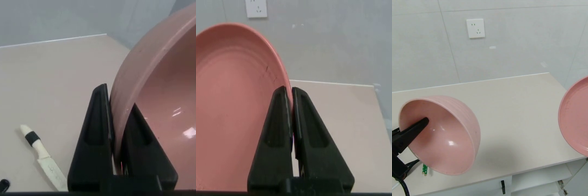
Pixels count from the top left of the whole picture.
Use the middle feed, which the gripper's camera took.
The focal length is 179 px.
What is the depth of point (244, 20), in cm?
71.5
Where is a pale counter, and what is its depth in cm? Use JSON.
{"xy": [348, 120], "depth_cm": 60.6}
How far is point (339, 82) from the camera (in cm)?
73.8
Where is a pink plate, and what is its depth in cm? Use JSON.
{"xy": [212, 109], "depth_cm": 18.1}
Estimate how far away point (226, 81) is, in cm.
17.3
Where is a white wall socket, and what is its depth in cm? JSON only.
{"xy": [257, 8], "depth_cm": 67.9}
